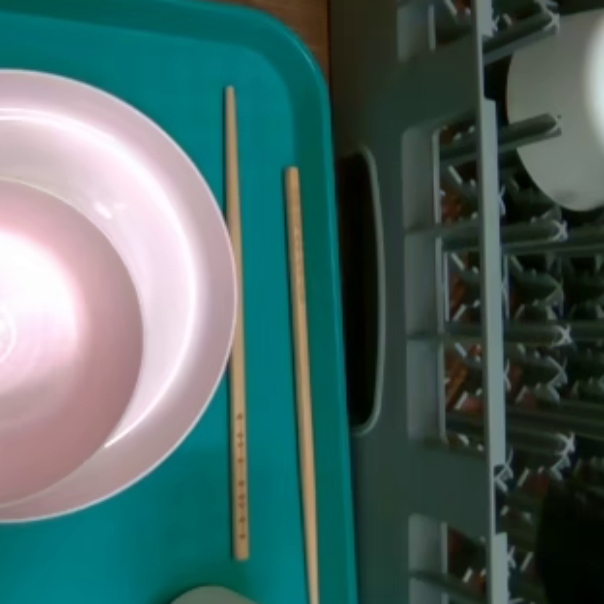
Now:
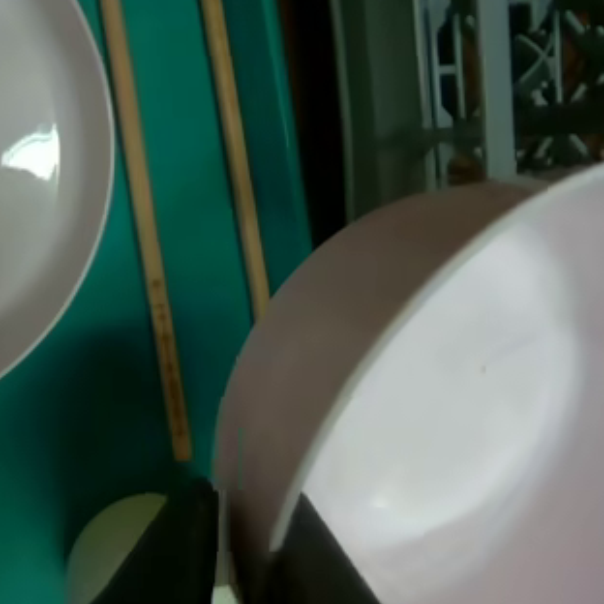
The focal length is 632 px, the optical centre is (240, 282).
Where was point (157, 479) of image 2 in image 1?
[218, 574]
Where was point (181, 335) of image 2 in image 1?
[248, 459]
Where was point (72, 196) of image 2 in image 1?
[196, 350]
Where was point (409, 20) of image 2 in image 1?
[433, 263]
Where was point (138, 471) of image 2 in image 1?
[205, 566]
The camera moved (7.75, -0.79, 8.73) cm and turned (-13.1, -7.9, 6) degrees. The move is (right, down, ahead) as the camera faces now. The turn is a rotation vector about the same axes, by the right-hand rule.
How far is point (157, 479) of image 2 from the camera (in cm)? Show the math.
In image 1: (218, 574)
Lens distortion: small
Corrected for the turn = (218, 574) rotated by (13.1, 7.9, -6) degrees = (325, 411)
Shift in x = 325 − 157 = 168 px
Pixels from centre = 325 − 240 = 85 px
Depth = (focal length × move right − pixels from centre × move ahead) / shift = (632 × 7.75 − 85 × 8.73) / 168 = (4898 − 742.05) / 168 = 4155.95 / 168 = 24.7 cm
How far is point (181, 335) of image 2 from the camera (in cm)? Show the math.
In image 1: (248, 459)
Lens distortion: small
Corrected for the turn = (248, 459) rotated by (13.1, 7.9, -6) degrees = (345, 305)
Shift in x = 345 − 181 = 164 px
Pixels from centre = 345 − 240 = 105 px
Depth = (focal length × move right − pixels from centre × move ahead) / shift = (632 × 7.75 − 105 × 8.73) / 164 = (4898 − 916.65) / 164 = 3981.35 / 164 = 24.3 cm
